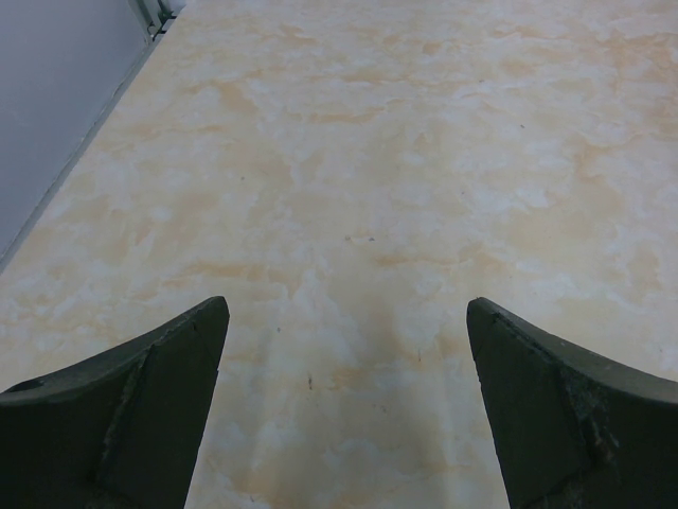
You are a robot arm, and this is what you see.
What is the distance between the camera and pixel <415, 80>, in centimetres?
33.2 cm
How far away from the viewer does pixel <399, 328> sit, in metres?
0.218 m
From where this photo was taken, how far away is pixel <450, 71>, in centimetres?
33.4 cm
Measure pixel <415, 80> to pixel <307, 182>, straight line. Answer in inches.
5.3 in
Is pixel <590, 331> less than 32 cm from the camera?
yep
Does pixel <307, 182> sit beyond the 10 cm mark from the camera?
yep
